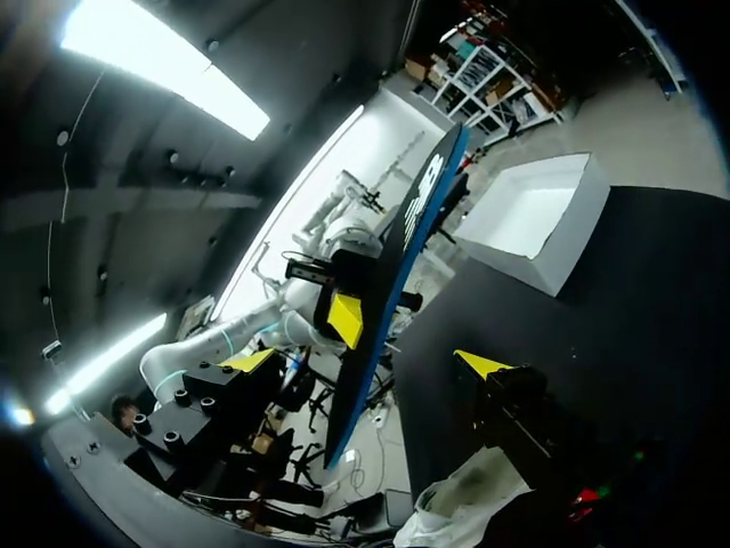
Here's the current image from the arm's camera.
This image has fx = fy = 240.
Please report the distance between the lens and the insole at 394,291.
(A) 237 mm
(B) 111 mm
B
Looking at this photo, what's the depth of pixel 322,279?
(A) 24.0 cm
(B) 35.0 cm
A
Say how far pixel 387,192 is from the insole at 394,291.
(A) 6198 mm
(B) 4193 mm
B
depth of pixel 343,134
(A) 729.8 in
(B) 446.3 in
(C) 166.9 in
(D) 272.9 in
C
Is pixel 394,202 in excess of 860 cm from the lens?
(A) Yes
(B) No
B
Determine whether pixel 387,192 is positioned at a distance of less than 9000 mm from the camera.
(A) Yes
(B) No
A
